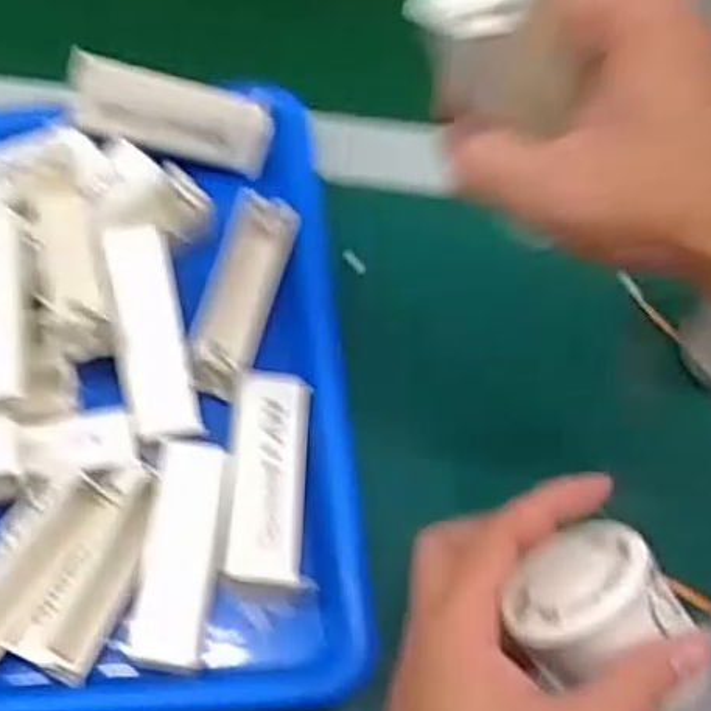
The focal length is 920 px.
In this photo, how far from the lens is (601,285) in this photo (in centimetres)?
48.3

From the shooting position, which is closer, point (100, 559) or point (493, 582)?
point (493, 582)

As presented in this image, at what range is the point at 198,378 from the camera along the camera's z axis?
45.1 cm

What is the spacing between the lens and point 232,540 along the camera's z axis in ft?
1.35

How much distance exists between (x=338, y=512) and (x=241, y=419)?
0.06 metres

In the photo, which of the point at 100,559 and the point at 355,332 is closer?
the point at 100,559

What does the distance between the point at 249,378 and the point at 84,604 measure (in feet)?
0.43

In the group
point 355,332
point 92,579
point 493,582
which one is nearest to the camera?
point 493,582

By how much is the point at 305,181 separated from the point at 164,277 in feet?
0.34

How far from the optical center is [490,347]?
1.610 feet

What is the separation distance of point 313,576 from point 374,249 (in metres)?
0.19

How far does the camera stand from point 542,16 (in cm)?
31.1

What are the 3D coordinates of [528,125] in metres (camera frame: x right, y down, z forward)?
(0.051, -0.070, 0.324)

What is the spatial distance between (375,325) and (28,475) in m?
0.20

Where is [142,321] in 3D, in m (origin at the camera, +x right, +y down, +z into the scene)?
(-0.103, -0.016, 0.440)

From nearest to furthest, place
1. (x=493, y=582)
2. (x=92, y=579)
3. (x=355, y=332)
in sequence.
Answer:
(x=493, y=582) < (x=92, y=579) < (x=355, y=332)

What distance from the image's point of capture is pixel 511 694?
320mm

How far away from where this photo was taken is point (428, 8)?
304 millimetres

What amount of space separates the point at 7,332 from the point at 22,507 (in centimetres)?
8.4

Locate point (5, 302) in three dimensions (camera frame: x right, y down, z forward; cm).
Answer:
(-16.5, -2.5, 42.1)

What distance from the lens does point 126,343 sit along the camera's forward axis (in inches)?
17.19

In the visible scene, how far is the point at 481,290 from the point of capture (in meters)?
0.50
